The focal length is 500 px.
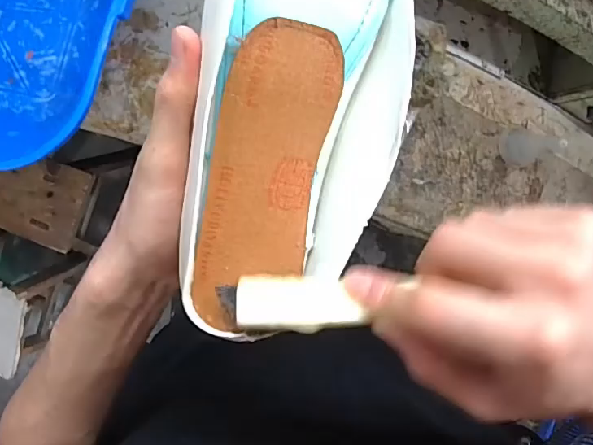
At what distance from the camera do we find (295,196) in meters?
0.223

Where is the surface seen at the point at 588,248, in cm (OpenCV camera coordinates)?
(11.6, 0.8, 17.3)

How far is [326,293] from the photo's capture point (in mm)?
217

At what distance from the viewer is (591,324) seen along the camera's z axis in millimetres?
167

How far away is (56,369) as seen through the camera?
282 mm

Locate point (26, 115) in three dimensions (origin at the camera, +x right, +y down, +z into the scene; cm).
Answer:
(-40.2, -17.0, 67.1)

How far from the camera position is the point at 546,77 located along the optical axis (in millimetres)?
810

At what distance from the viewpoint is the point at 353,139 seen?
0.231 meters

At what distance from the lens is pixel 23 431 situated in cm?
30.1

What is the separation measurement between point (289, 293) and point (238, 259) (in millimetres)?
28

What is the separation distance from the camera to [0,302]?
37.18 inches

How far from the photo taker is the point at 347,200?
22.9cm

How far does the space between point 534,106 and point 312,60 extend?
0.755m

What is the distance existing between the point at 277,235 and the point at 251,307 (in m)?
0.035

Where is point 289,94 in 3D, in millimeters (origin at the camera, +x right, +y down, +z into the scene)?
(-2, -54, 206)
